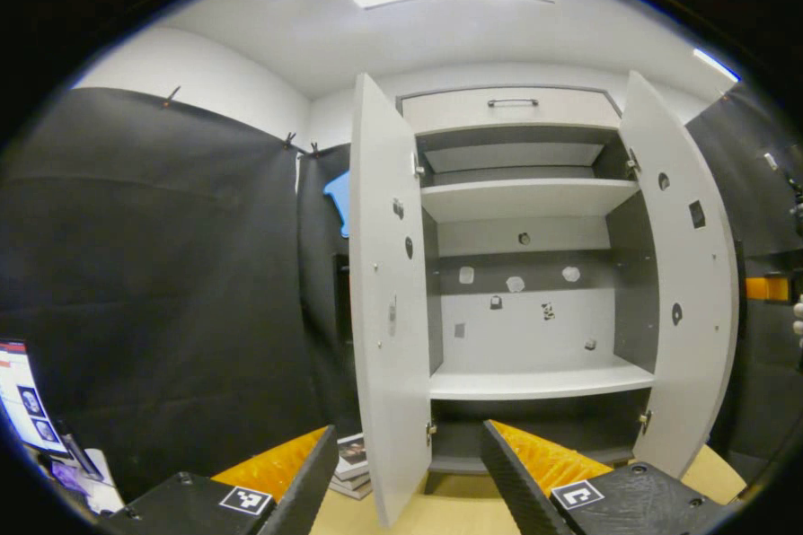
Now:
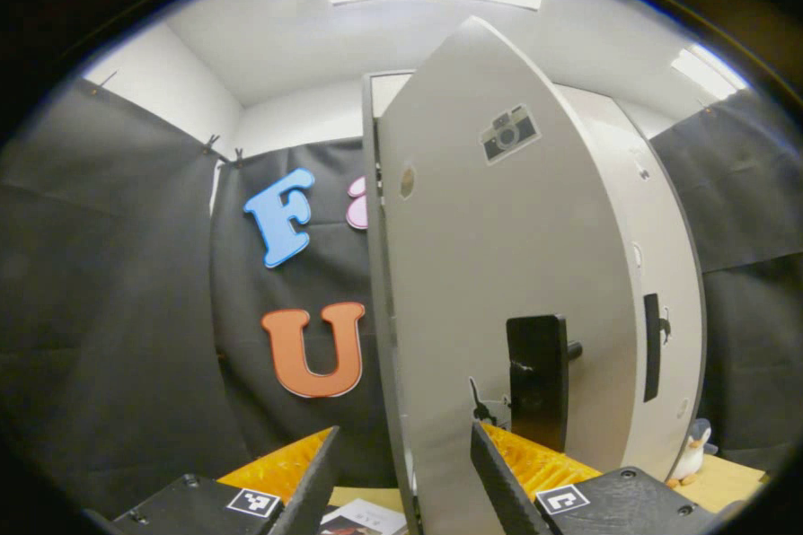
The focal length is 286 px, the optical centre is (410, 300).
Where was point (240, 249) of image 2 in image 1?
[321, 223]
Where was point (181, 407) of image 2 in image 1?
[265, 342]
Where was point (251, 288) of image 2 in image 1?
[331, 254]
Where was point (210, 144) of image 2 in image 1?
[289, 141]
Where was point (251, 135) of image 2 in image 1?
[321, 128]
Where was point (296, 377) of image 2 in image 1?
hidden
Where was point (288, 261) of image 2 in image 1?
hidden
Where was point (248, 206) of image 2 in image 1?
[327, 189]
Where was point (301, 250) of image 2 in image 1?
hidden
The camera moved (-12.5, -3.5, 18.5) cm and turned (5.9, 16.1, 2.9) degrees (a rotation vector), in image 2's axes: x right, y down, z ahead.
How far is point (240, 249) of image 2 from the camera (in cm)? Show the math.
Same point in image 1: (321, 223)
Lens distortion: too large to triangulate
Depth ~ 79.0 cm
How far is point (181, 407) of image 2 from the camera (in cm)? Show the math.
Same point in image 1: (265, 342)
Lens distortion: too large to triangulate
Depth ~ 52.5 cm
